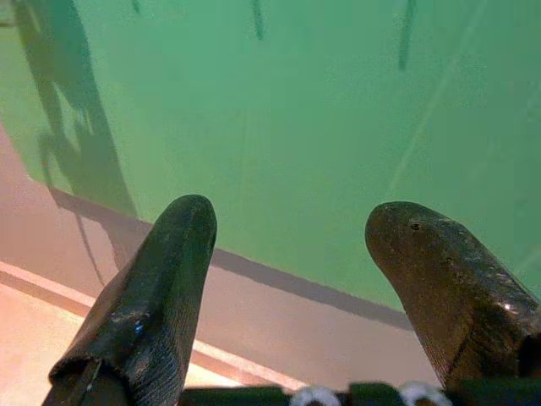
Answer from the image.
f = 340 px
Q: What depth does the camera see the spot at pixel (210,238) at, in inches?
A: Approx. 3.8 inches
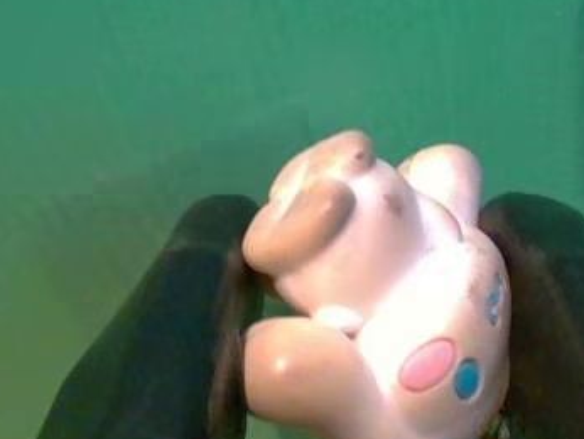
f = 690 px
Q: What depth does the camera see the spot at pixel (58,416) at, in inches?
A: Approx. 2.6 inches
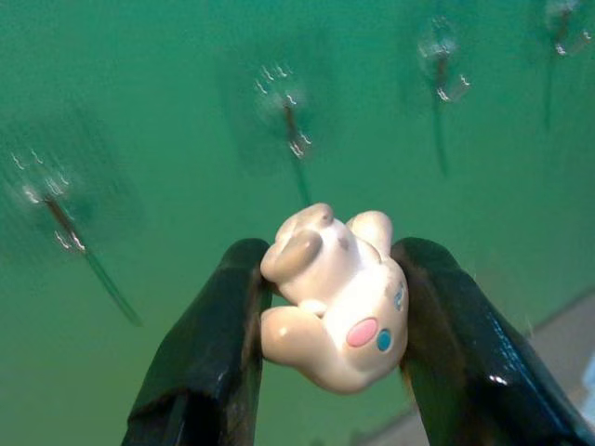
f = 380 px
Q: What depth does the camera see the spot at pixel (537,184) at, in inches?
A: Approx. 11.4 inches
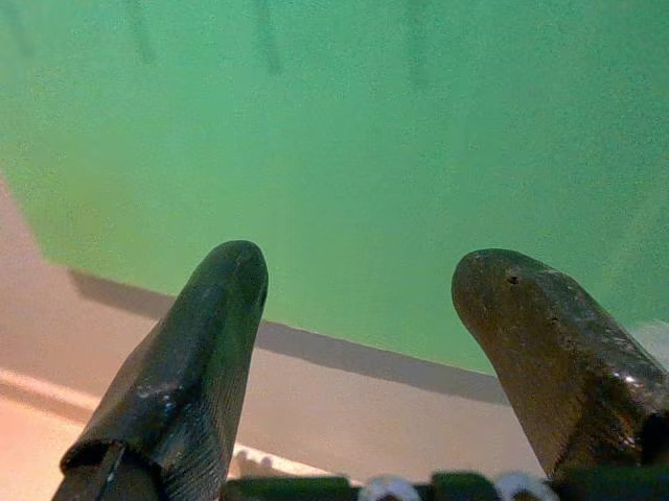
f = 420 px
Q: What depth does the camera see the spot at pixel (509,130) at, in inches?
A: Approx. 9.6 inches
